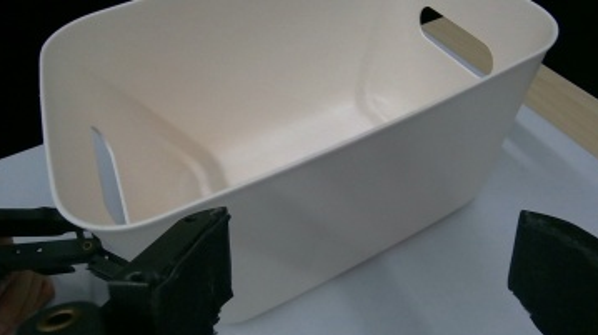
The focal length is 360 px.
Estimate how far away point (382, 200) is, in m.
0.207
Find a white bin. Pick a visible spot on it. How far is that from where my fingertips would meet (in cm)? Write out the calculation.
Where the fingertips would meet: at (362, 220), depth: about 11.2 cm
White bin: at (287, 110), depth: about 34.8 cm
Forward = object depth - fingertip depth = 34.8 - 11.2 = 23.6 cm
Right of the fingertips: about -5.4 cm
Down from the fingertips: about -9.2 cm
Total distance = sqrt(forward^2 + right^2 + down^2) = sqrt(23.6^2 + (-5.4)^2 + (-9.2)^2) = 25.9 cm
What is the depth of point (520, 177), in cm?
31.9
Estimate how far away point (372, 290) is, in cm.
26.8
